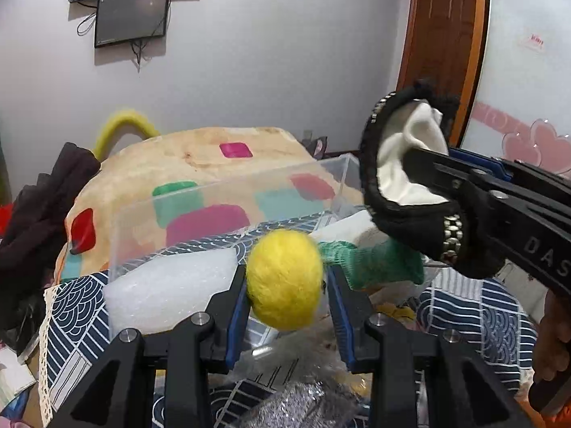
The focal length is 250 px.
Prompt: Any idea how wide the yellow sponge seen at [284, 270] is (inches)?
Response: 1.3 inches

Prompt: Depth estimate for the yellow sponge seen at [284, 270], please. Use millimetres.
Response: 97 millimetres

